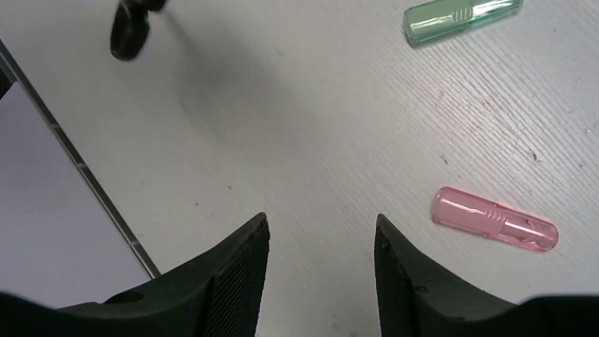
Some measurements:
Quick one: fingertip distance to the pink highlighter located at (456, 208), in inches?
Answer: 6.6 inches
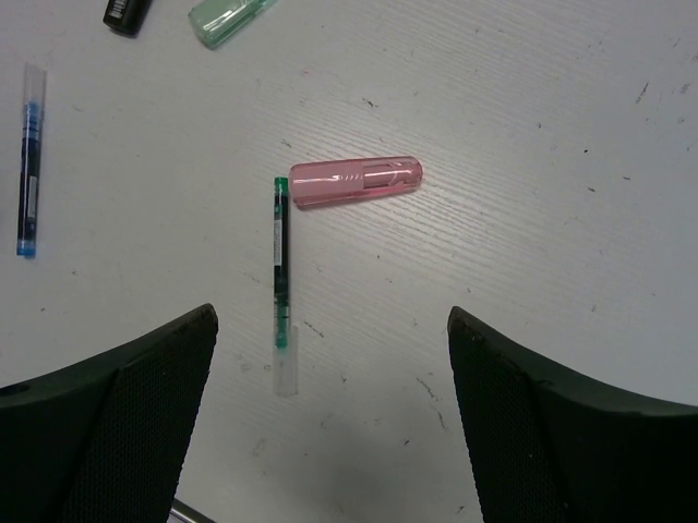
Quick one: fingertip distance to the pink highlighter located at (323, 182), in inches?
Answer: 5.7 inches
